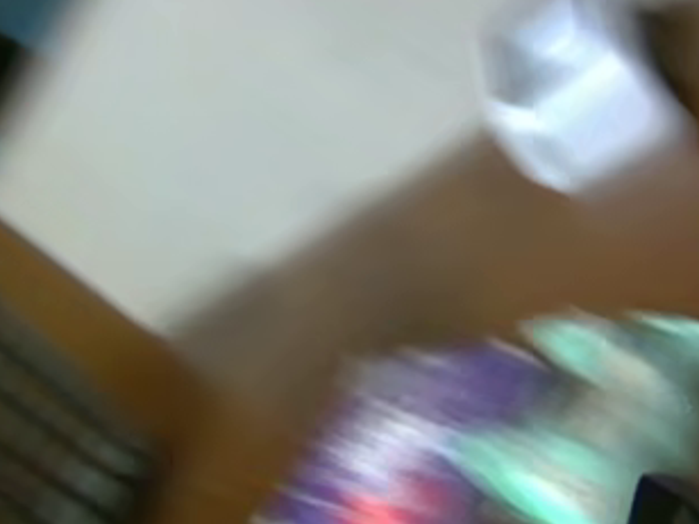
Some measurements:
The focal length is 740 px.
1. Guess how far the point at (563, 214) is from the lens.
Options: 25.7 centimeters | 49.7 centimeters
49.7 centimeters
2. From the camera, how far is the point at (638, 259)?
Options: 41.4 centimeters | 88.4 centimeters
41.4 centimeters
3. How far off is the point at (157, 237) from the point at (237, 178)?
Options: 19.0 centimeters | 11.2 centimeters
19.0 centimeters
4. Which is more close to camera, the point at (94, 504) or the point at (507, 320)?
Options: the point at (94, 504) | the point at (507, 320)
the point at (507, 320)
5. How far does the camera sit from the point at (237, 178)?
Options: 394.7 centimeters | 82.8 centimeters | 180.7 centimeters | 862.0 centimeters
82.8 centimeters
